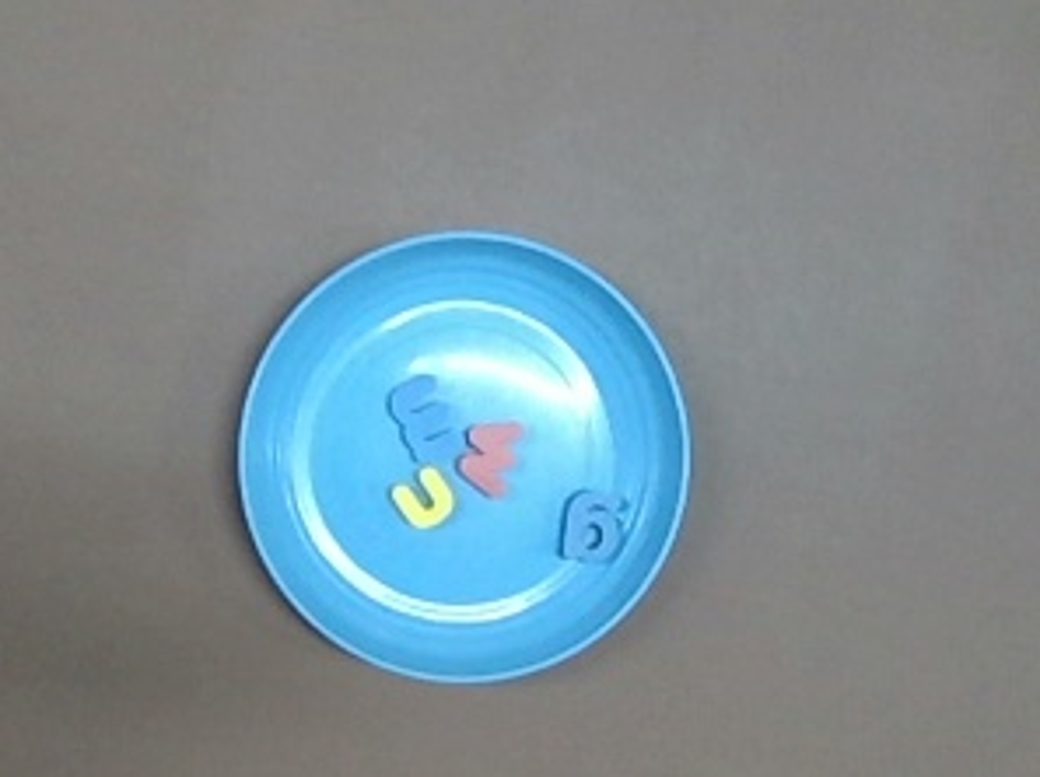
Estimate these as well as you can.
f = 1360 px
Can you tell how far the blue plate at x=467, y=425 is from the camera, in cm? 60.7 centimeters.
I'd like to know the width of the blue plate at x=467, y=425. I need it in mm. 196 millimeters.
